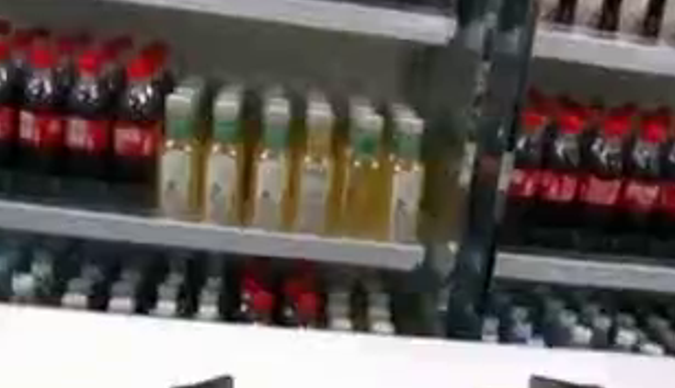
Determine whether pixel 520,161 or pixel 487,23 is closer to the camera.

pixel 487,23

How far is pixel 202,362 located from pixel 380,255?

approx. 63.5 cm

Tell which is farther away: pixel 202,362 or pixel 380,255.

pixel 380,255

